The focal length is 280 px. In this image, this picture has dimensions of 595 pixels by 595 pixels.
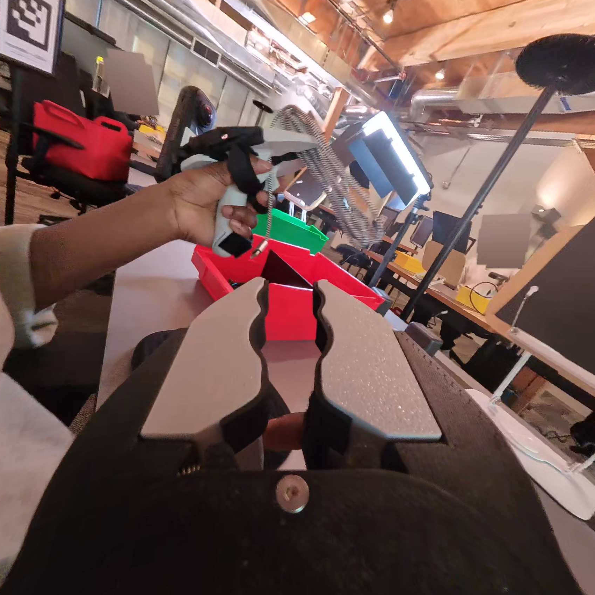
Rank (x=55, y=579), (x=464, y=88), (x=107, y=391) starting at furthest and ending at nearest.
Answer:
(x=464, y=88) > (x=107, y=391) > (x=55, y=579)

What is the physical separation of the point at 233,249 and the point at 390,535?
0.929 ft

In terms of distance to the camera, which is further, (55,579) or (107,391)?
(107,391)

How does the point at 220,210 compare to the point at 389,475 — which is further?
the point at 220,210

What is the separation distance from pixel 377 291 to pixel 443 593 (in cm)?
77.2

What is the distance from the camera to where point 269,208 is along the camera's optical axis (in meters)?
0.283

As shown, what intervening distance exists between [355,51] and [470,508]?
20.451ft

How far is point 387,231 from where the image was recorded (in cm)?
354.6

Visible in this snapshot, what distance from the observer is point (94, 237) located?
244 mm

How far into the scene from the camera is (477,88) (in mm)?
3397

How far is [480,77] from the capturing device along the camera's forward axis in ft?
11.245

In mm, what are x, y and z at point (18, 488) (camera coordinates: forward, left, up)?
(151, 154, -105)

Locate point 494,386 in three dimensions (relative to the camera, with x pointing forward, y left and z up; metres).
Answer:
(1.880, -1.291, -0.583)

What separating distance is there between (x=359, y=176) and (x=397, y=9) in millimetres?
3936

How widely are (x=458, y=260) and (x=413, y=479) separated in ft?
7.103

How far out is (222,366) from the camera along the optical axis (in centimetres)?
8.0

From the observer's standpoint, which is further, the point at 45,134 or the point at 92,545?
the point at 45,134

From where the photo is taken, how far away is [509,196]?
4.375 meters

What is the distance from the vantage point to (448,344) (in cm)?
252.1

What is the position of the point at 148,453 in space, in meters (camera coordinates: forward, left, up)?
(0.059, 0.032, -0.033)

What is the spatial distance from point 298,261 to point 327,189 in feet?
1.242

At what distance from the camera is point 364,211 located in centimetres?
25.1

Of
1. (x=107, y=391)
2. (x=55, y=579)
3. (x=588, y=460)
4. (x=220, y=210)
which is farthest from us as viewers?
(x=588, y=460)
